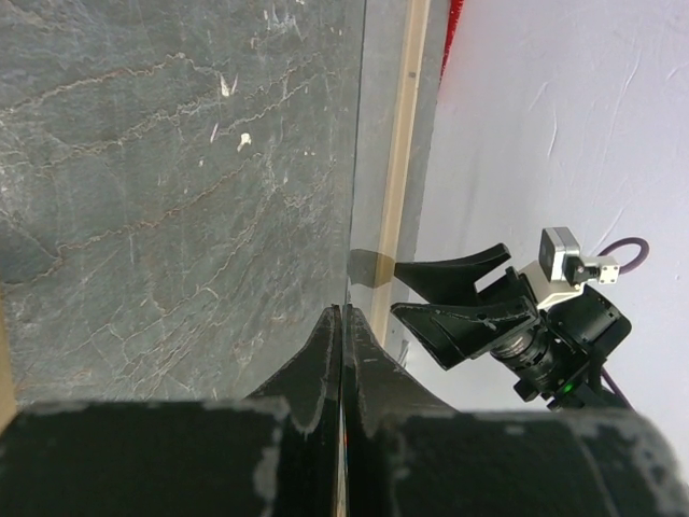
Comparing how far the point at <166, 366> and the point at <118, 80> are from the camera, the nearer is the point at <118, 80>.
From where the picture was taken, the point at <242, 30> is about 180 mm away.
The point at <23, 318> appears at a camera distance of 115 mm.
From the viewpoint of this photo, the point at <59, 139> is 115 mm away.
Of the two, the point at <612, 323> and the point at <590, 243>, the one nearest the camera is the point at <612, 323>.
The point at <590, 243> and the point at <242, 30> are 635 mm apart.
